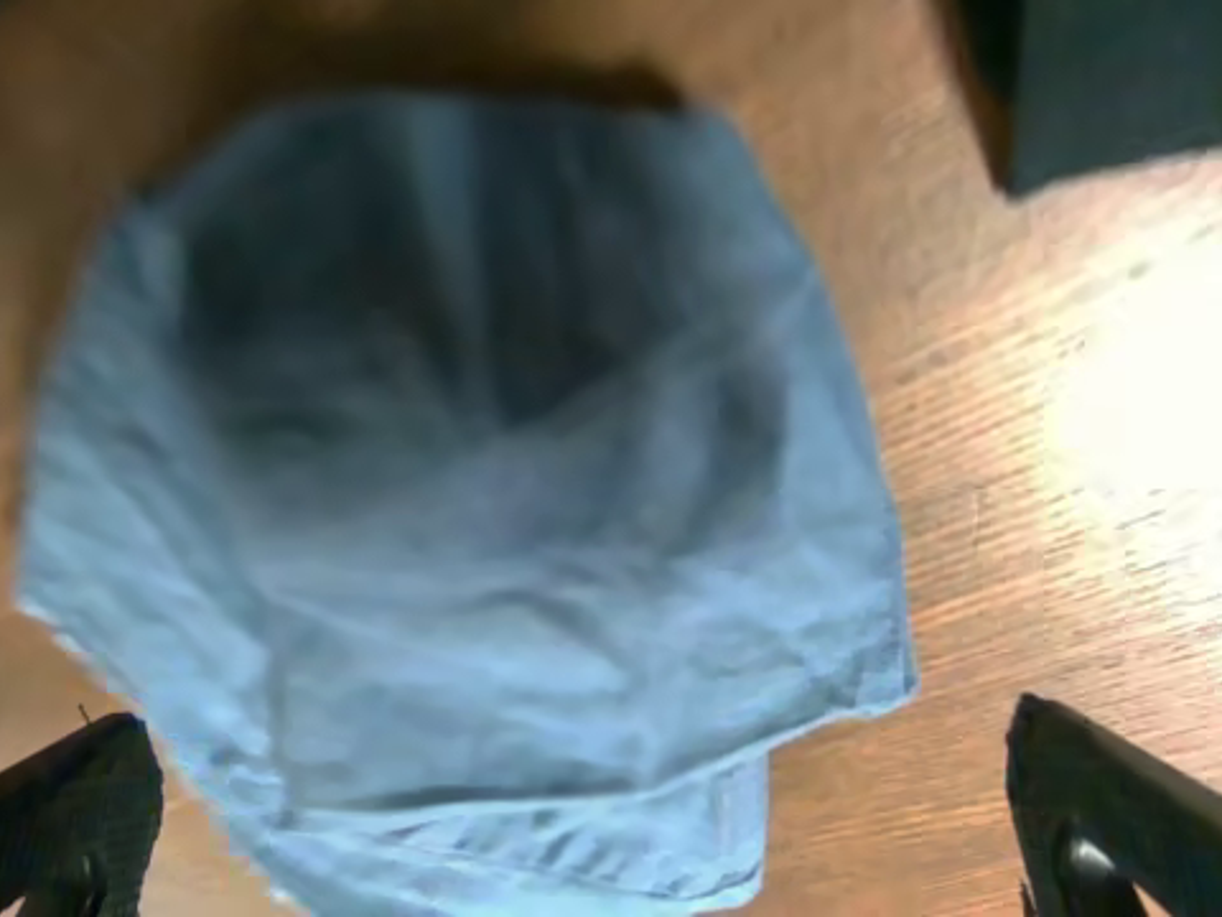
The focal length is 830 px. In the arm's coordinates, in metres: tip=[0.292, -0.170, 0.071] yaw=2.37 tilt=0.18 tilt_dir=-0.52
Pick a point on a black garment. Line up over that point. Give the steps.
Black garment: at (1129, 80)
Spot straight below the gripper: (605, 510)
Gap right in the picture ≈ 0.070 m
Gap up in the picture ≈ 0.070 m
Picture right, in the arm's axes = (cos(yaw), sin(yaw)) = (cos(2.37), sin(2.37)) = (-0.717, 0.697)
Picture up, in the arm's axes = (-sin(yaw), cos(yaw)) = (-0.697, -0.717)
Move = gap right · picture right + gap up · picture up = 0.070 · (-0.717, 0.697) + 0.070 · (-0.697, -0.717) = (-0.099, -0.001) m
Goal = tip + move = (0.292, -0.170) + (-0.099, -0.001) = (0.193, -0.171) m
Length of the move = √((-0.099)² + (-0.001)²) = 0.099 m
Lined up to begin with (within 0.02 m)? 0.099 ≥ 0.02, so no
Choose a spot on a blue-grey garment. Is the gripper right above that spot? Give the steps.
Blue-grey garment: at (479, 472)
Spot straight below the gripper: (605, 510)
Gap right in the picture ≈ -0.022 m
Gap up in the picture ≈ 0.007 m
Picture right, in the arm's axes = (cos(yaw), sin(yaw)) = (cos(2.37), sin(2.37)) = (-0.717, 0.697)
Picture up, in the arm's axes = (-sin(yaw), cos(yaw)) = (-0.697, -0.717)
Move = gap right · picture right + gap up · picture up = -0.022 · (-0.717, 0.697) + 0.007 · (-0.697, -0.717) = (0.011, -0.020) m
Goal = tip + move = (0.292, -0.170) + (0.011, -0.020) = (0.303, -0.190) m
Length of the move = √(0.011² + (-0.020)²) = 0.023 m
Lined up (within 0.02 m)? 0.023 ≥ 0.02, so no
